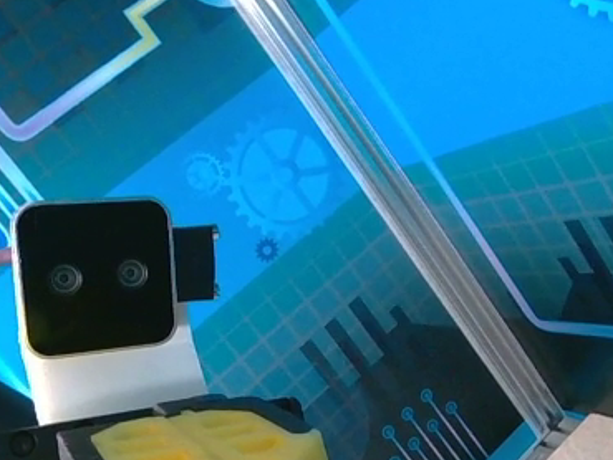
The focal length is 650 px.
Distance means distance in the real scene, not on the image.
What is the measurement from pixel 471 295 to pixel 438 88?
30.4cm

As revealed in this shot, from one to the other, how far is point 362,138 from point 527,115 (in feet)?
0.809

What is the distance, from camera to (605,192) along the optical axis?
24.22 inches

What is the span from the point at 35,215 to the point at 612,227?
586mm

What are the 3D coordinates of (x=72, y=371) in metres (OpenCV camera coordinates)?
(-0.065, 0.039, 0.172)

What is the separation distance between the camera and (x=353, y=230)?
0.850m

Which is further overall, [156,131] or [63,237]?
[156,131]

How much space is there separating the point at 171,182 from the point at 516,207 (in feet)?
1.268

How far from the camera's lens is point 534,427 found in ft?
2.995

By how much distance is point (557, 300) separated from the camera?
0.771 meters

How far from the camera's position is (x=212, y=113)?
78.8cm

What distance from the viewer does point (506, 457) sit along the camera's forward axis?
892mm

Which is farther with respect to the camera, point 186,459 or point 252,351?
point 252,351

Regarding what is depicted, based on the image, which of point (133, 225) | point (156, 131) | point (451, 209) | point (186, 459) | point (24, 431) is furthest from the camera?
point (451, 209)

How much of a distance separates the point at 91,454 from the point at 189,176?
2.188ft

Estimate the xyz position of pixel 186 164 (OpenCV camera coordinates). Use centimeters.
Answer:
(-14.3, -7.7, 77.3)

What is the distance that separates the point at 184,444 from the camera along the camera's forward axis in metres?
0.127

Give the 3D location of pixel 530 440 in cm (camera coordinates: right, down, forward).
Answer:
(31.0, 29.3, 90.0)

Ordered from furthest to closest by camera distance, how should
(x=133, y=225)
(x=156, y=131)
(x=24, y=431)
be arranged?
(x=156, y=131)
(x=133, y=225)
(x=24, y=431)

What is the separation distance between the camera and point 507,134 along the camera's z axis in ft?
2.187

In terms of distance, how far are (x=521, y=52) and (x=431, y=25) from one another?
0.099m

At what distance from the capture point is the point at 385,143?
0.835 metres

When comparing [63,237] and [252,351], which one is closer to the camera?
[63,237]
